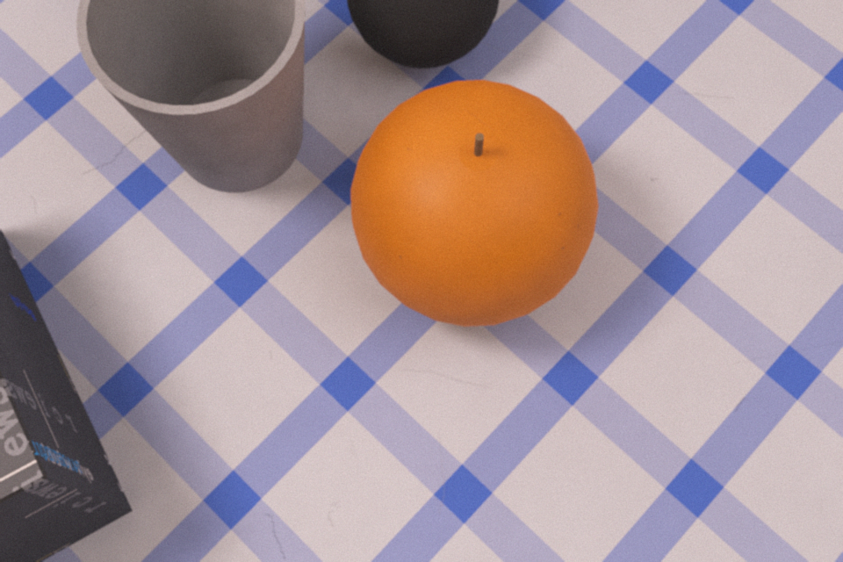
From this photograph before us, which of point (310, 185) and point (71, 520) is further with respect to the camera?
point (310, 185)

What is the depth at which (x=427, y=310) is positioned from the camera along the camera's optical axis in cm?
31.3

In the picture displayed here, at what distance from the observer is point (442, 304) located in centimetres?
30.6

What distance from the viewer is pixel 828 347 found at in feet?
1.139

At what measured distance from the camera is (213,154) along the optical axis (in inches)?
12.86

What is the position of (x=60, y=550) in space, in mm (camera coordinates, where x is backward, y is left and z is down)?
(-325, 118, 88)

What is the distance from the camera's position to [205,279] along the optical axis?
0.358 m

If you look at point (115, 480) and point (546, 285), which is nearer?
point (546, 285)

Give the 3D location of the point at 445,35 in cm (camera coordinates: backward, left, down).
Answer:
(-34.7, -0.8, -8.6)

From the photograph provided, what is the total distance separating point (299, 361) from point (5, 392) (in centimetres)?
10.7

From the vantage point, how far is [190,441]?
1.112 ft

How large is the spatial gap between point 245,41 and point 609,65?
0.457 feet

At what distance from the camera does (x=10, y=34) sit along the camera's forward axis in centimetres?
39.4

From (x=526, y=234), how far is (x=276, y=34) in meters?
0.122

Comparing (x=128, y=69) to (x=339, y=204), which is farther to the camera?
(x=339, y=204)

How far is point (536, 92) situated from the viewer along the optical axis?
15.04 inches

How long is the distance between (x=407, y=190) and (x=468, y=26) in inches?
3.40
